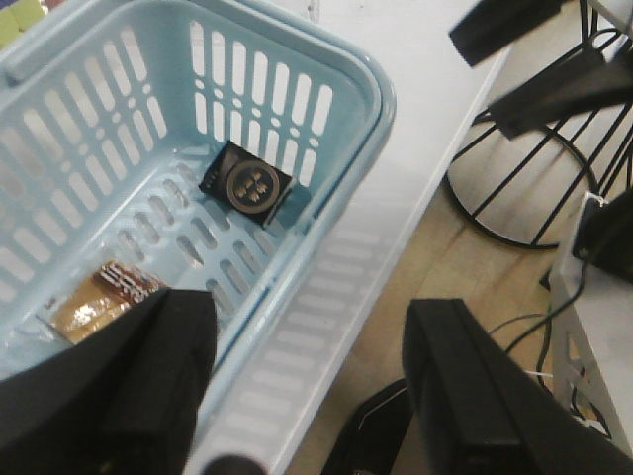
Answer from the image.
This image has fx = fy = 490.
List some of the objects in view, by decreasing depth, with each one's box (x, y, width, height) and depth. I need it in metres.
1. small black box: [199, 142, 94, 85], 0.447 m
2. light blue plastic basket: [0, 0, 395, 374], 0.383 m
3. brown snack package: [50, 261, 116, 82], 0.364 m

